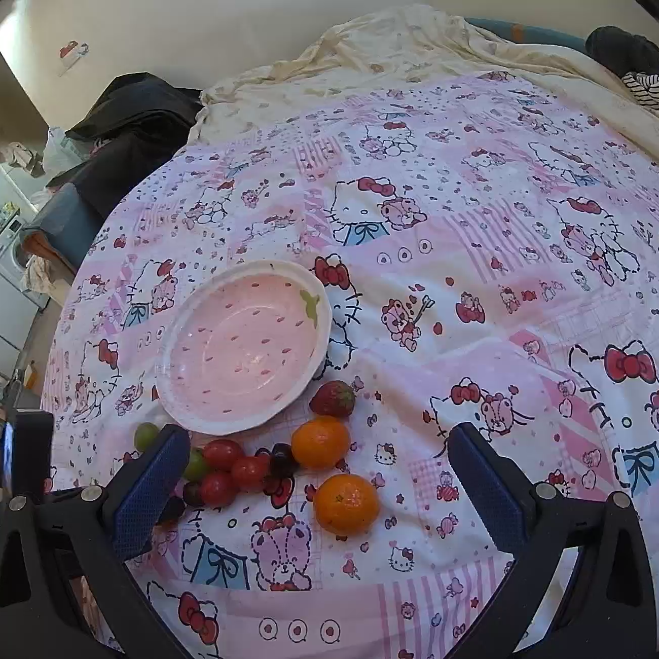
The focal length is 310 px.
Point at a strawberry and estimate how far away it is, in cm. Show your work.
Location: (333, 399)
Opposite edges: (314, 395), (355, 401)
Span in pixels = √((355 − 314)² + (401 − 395)²) = 41 px
Physical span ≈ 3.2 cm
Depth = focal length × physical span ÷ span in pixels = 310 × 3.2 ÷ 41 = 24.2 cm
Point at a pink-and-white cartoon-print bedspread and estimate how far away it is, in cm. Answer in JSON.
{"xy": [519, 278], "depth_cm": 23.3}
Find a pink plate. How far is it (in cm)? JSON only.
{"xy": [243, 346], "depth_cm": 32.2}
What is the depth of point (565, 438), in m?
0.16
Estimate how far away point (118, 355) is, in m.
0.36
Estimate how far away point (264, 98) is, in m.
0.91
